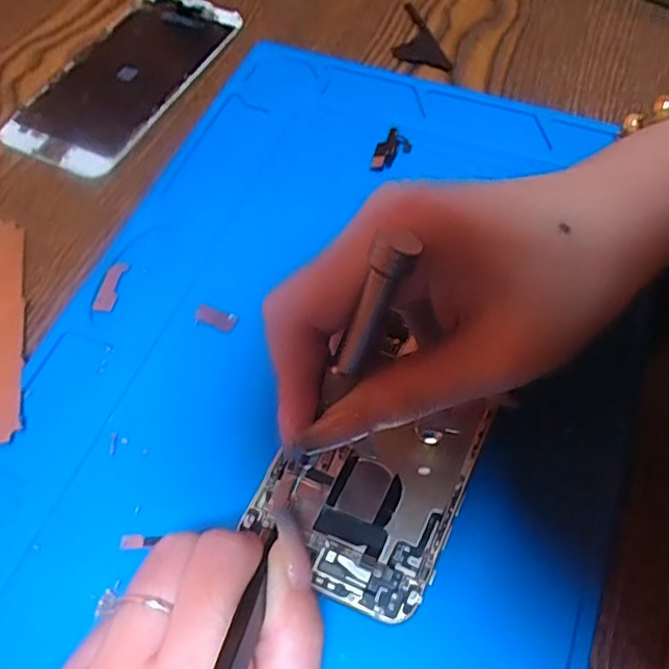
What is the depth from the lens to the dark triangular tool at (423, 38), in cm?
32.0
